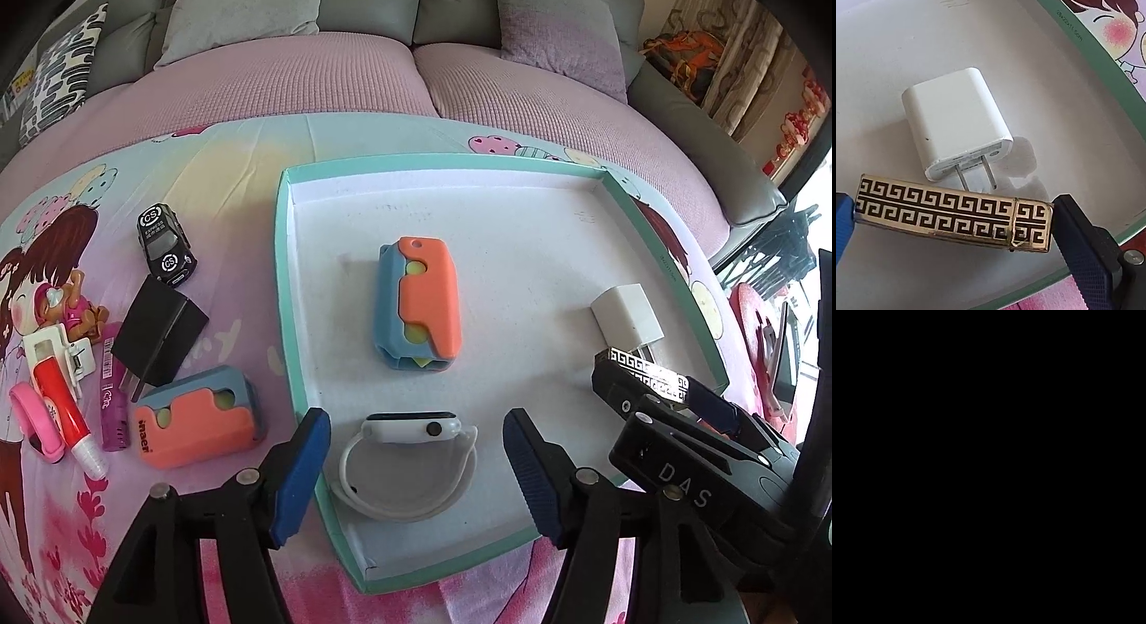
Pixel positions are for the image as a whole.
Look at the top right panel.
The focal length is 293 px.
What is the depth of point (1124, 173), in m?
0.13
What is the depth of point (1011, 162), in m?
0.14
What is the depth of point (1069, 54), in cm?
16.9
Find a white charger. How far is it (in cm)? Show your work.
Location: (958, 124)
Edges: (916, 149), (1004, 120)
Apparent size = √((1004 − 916)² + (149 − 120)²) = 93 px
Actual size ≈ 4.1 cm
Distance from the camera = focal length × actual size ÷ apparent size = 293 × 4.1 ÷ 93 = 12.9 cm
